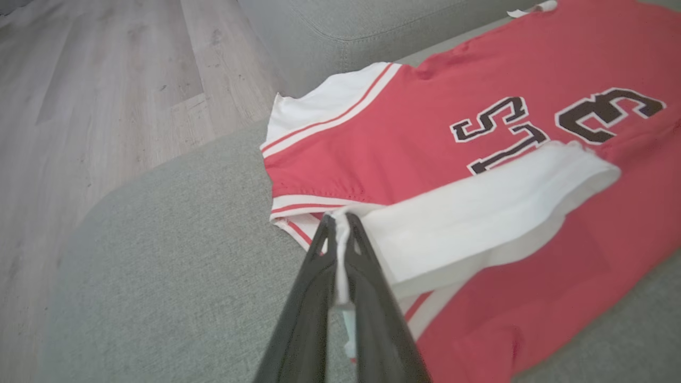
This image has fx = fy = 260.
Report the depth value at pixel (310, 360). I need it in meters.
Approximately 0.06 meters.
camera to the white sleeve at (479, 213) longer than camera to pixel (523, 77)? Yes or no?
no
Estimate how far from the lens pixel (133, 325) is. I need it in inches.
Looks like 7 inches.
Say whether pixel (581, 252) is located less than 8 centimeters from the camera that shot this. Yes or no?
no
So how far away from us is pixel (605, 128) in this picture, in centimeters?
Approximately 18 centimeters.
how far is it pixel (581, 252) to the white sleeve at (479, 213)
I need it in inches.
~3 inches
